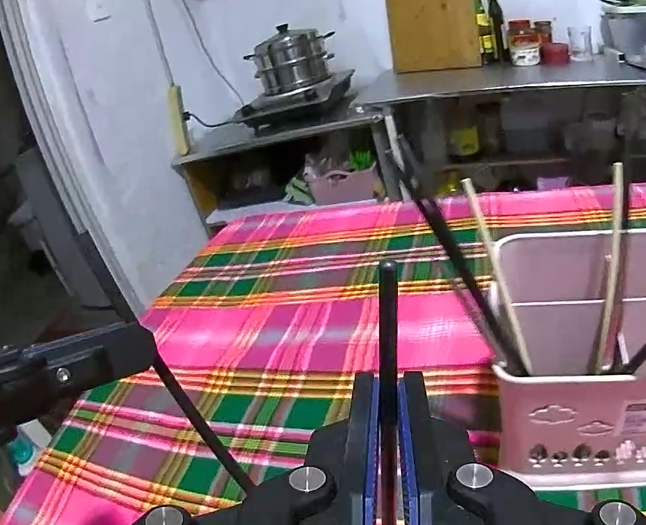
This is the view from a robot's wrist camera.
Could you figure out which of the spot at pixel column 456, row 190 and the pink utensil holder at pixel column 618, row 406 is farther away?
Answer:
spot at pixel column 456, row 190
